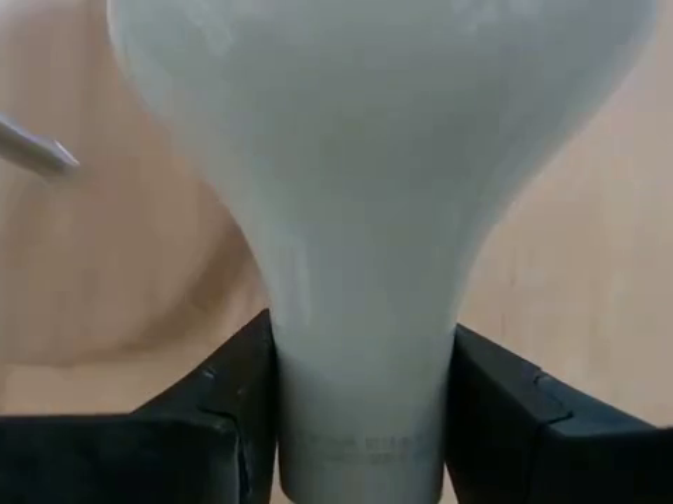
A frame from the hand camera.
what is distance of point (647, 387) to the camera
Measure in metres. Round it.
0.15 m.
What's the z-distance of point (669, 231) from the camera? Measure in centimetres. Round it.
16 cm.
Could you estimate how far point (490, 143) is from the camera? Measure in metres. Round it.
0.07 m.
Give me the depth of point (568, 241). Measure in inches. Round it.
6 in.
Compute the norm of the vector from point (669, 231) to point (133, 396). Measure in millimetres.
192 mm.
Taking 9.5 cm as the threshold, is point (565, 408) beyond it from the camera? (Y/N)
N.
